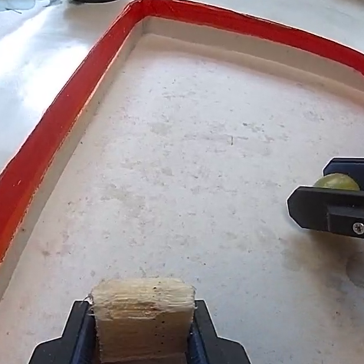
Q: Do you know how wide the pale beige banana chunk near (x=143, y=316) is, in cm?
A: 2.9 cm.
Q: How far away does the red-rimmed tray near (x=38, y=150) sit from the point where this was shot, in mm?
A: 148 mm.
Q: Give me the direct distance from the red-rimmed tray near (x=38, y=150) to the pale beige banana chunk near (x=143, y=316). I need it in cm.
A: 8.5 cm.
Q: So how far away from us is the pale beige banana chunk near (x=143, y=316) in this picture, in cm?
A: 10.1 cm.
